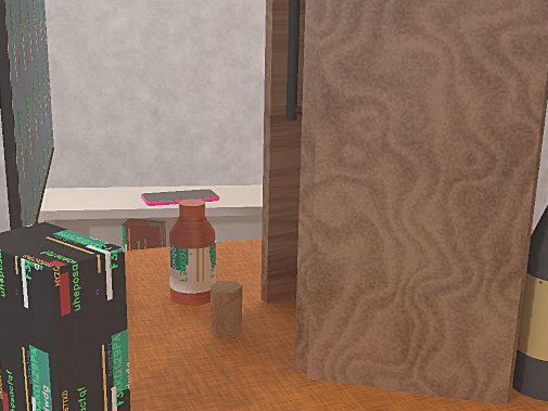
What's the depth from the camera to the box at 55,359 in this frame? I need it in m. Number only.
0.524

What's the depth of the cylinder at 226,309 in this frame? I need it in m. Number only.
0.823

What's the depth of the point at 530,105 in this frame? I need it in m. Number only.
0.638

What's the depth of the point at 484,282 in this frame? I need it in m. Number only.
0.684

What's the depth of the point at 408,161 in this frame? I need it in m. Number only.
0.674

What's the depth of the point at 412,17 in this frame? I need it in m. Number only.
0.644

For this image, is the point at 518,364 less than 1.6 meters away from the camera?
Yes.

